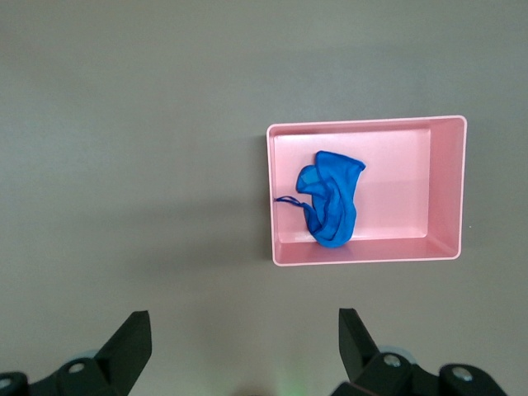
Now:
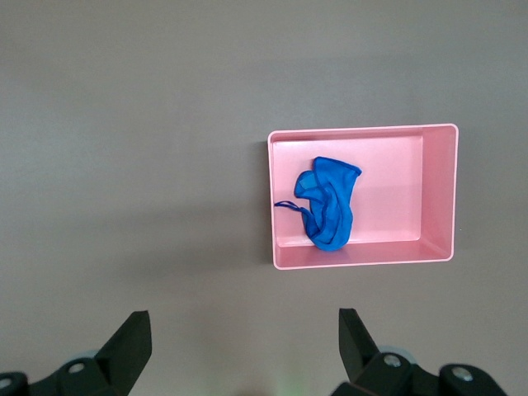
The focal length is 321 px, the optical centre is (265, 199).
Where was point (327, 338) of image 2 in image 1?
[329, 336]
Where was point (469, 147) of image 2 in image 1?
[480, 140]
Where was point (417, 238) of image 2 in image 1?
[424, 234]
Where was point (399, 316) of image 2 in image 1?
[404, 315]
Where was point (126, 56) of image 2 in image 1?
[125, 49]
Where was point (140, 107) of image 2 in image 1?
[140, 101]
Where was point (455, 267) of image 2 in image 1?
[463, 265]
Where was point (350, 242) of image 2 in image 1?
[353, 238]
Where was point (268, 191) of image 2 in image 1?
[268, 187]
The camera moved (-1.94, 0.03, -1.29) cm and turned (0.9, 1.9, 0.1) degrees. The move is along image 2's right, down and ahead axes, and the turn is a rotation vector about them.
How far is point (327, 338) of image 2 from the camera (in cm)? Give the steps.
Same point in image 1: (329, 336)
Lens distortion: small
Corrected for the turn = (329, 336) rotated by (-0.9, -1.9, -0.1) degrees = (319, 341)
Shift in x = 319 - 327 = -8 px, too small to triangulate
Depth ~ 69.2 cm
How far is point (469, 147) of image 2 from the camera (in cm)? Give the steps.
Same point in image 1: (480, 140)
Lens distortion: small
Corrected for the turn = (480, 140) rotated by (-0.9, -1.9, -0.1) degrees = (464, 146)
Shift in x = 464 - 469 = -5 px, too small to triangulate
Depth ~ 63.4 cm
